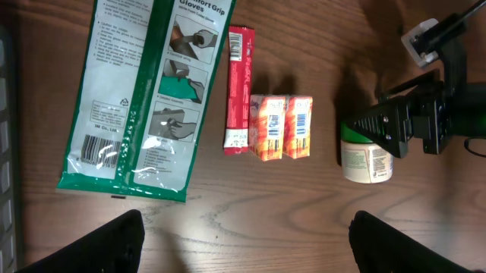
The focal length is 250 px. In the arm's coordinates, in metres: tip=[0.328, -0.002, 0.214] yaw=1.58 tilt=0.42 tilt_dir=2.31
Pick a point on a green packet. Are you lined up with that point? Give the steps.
Green packet: pixel (153, 59)
Where the gripper would land: (188, 135)
Offset right in the picture ≈ -0.035 m
Offset up in the picture ≈ 0.084 m
Picture right, in the arm's axes = (cos(yaw), sin(yaw)) = (cos(1.58), sin(1.58)) = (-0.009, 1.000)
Picture up, in the arm's axes = (-sin(yaw), cos(yaw)) = (-1.000, -0.009)
Move = offset right × picture right + offset up × picture up = -0.035 × (-0.009, 1.000) + 0.084 × (-1.000, -0.009) = (-0.084, -0.036) m
Target = tip + move = (0.328, -0.002) + (-0.084, -0.036) = (0.244, -0.038) m
Length of the move = √((-0.084)² + (-0.036)²) = 0.091 m
Lined up (within 0.02 m)? 0.091 ≥ 0.02, so no
